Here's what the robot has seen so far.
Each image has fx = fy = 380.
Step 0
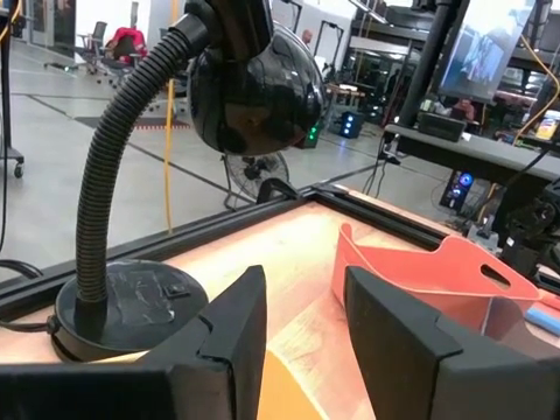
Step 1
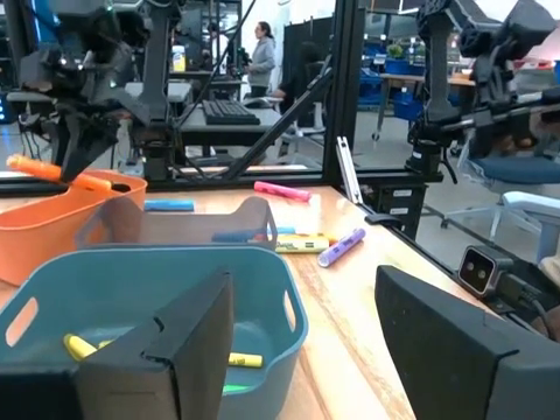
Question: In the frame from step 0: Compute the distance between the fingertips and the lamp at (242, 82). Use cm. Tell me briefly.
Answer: Roughly 23 cm.

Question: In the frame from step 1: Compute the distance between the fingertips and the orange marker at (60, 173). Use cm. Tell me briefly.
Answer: Looks like 42 cm.

